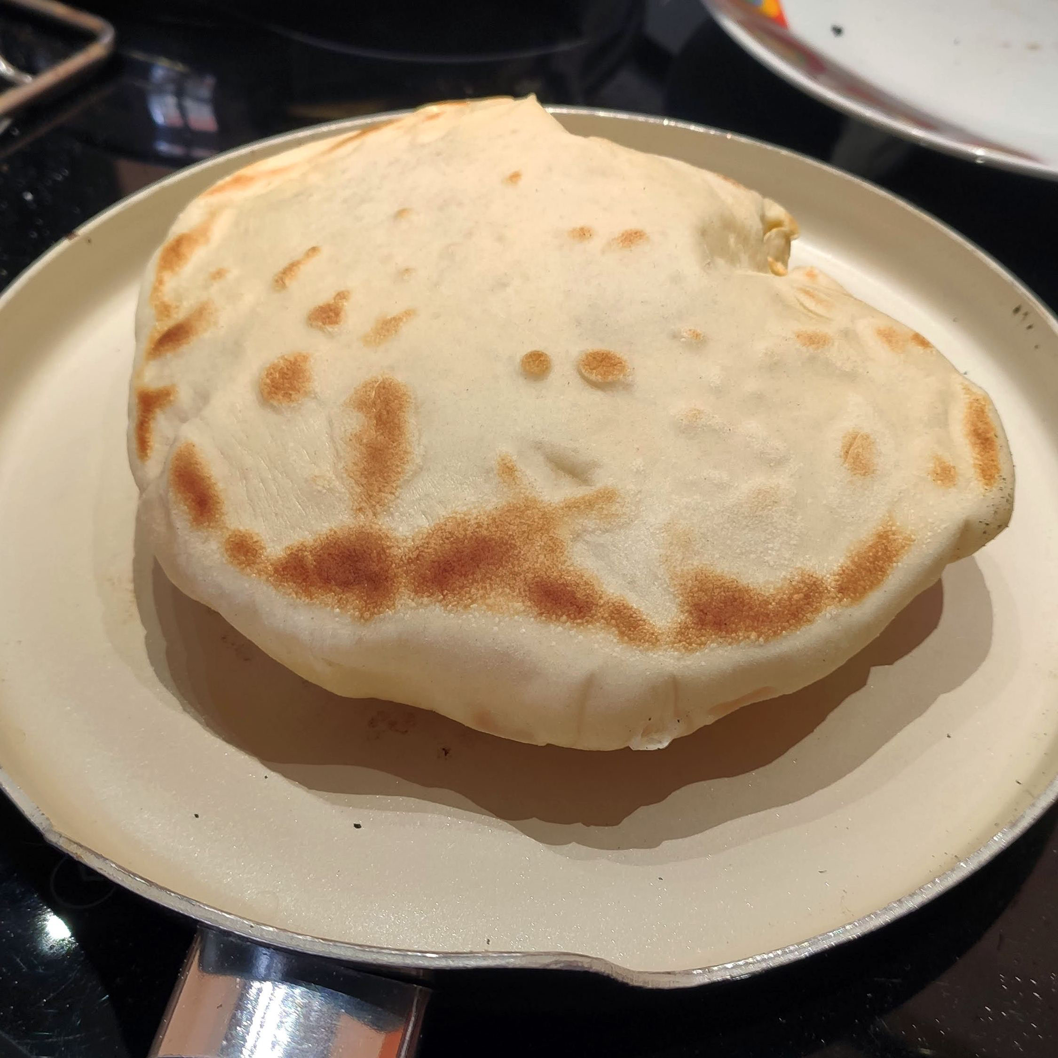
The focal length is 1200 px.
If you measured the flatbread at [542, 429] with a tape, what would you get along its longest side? Probably 0.195 meters.
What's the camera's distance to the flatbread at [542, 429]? I'd estimate 0.259 meters.
